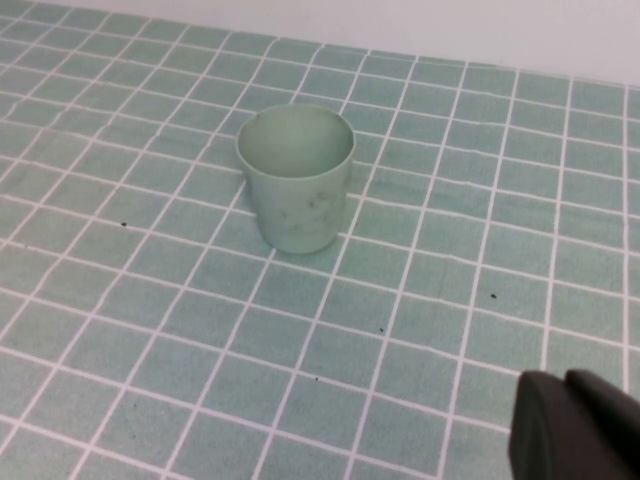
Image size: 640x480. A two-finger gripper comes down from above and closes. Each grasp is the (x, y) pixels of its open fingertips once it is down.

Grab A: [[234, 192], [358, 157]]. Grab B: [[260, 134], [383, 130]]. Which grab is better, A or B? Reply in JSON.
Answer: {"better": "A", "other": "slips"}

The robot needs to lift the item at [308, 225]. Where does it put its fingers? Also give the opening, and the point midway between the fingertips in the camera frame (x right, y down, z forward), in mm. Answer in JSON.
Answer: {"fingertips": [[232, 178], [363, 171]], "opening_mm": 90, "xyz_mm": [-14, -53, 414]}

